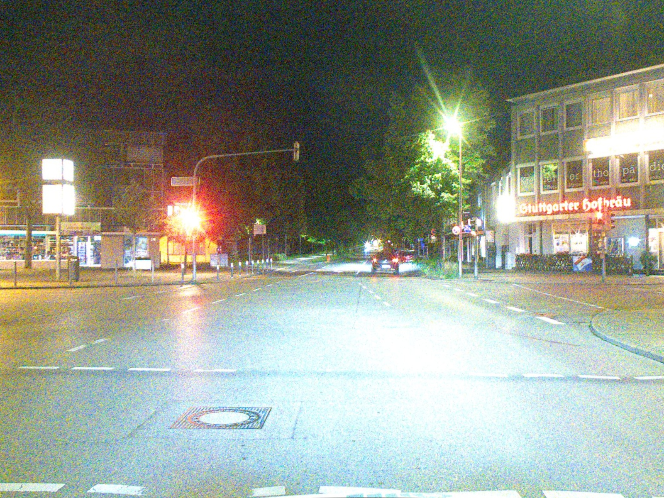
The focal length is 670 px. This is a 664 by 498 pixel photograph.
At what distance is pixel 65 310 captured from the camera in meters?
17.8

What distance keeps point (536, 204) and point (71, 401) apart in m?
35.5

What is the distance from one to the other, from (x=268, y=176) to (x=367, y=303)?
141 ft

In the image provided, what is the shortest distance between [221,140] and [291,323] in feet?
153

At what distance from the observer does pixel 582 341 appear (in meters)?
11.4

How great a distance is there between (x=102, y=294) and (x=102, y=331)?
1228 cm

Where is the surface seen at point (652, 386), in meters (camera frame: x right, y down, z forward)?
(3.72, 1.52, 7.62)

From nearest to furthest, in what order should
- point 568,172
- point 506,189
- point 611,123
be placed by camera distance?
point 611,123, point 568,172, point 506,189

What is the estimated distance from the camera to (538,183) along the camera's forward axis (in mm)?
38930

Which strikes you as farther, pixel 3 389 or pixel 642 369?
pixel 642 369

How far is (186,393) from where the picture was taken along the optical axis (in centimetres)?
714

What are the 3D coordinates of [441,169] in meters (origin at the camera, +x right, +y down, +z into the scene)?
(6.38, -4.42, 38.69)

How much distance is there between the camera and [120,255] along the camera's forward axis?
175 ft

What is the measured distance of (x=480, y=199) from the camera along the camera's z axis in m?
54.6

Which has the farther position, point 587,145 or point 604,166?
point 604,166

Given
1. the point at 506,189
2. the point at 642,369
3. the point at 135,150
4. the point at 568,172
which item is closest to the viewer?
the point at 642,369

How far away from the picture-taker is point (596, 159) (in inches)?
1504

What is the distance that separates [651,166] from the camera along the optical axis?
3364 centimetres

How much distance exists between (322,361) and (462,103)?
34443 mm

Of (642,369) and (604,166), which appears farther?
(604,166)

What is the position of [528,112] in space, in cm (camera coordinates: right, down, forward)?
(1178, -784, 3973)

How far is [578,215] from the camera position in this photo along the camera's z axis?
36.7 metres

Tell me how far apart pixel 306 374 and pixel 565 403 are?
301 centimetres
